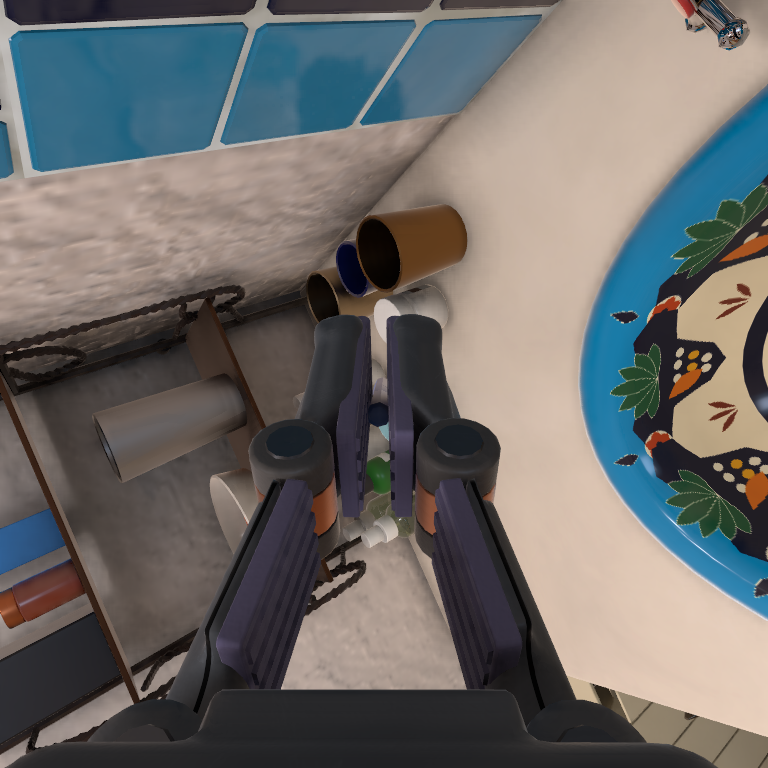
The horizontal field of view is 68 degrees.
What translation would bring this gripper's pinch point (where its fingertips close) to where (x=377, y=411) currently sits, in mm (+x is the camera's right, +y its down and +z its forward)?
(0, 5, -4)

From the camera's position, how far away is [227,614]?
76 mm

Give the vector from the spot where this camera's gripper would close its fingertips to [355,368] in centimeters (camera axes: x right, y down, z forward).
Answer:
(-0.5, -0.4, -1.4)

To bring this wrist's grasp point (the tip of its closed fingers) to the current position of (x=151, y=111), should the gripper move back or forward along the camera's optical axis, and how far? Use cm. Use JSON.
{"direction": "forward", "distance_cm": 14.6}

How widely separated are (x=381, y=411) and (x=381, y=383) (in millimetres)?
63

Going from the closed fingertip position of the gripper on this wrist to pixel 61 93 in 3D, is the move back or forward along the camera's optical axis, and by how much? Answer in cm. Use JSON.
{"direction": "forward", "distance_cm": 11.0}

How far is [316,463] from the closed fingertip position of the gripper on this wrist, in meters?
0.041

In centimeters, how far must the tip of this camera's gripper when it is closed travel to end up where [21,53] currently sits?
20.4

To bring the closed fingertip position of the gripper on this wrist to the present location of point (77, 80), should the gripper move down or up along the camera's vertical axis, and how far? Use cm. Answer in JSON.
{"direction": "up", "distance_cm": 13.0}

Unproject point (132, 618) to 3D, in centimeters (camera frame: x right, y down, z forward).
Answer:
(-27.0, 25.2, 61.4)

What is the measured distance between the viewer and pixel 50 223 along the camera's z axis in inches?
13.98

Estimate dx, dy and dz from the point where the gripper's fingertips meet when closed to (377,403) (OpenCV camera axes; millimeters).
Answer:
(0, 3, -4)

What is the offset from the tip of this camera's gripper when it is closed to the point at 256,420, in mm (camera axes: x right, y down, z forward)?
(-126, 35, 434)

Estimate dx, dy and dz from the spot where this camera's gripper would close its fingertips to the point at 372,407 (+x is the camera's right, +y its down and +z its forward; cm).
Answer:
(-0.1, 0.4, -0.4)

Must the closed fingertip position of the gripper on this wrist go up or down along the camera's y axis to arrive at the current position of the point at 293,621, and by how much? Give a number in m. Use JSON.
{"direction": "down", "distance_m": 0.039}

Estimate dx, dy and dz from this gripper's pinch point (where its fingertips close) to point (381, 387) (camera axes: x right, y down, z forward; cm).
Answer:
(0.1, 0.0, 4.0)

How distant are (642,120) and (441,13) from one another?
13.2 cm

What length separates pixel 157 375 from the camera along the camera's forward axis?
681 millimetres

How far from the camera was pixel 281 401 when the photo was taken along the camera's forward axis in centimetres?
74.3
